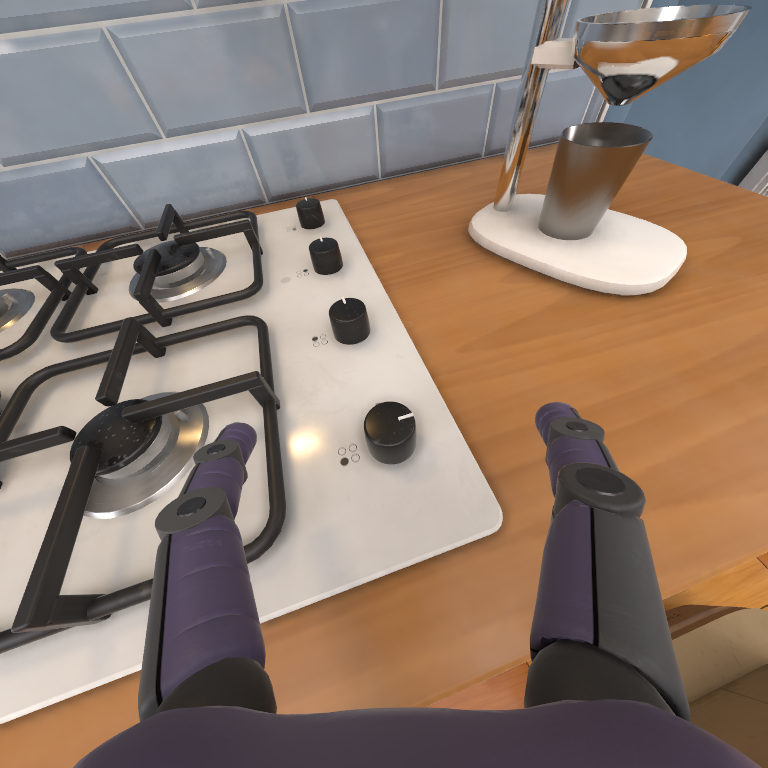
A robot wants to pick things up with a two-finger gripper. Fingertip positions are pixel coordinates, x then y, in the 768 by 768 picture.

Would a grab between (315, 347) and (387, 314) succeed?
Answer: Yes

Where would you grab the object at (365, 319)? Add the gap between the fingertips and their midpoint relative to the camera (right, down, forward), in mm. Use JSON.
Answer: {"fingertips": [[322, 334], [379, 322]], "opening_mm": 55, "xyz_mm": [-30, -53, 265]}

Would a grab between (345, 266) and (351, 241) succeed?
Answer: No

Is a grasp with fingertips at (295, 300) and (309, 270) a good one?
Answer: No

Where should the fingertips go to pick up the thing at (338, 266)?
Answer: [[304, 268], [350, 258]]

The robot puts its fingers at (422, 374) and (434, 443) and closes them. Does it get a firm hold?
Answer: No

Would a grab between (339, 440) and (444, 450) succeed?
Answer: Yes

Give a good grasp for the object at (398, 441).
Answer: [[352, 443], [430, 433]]

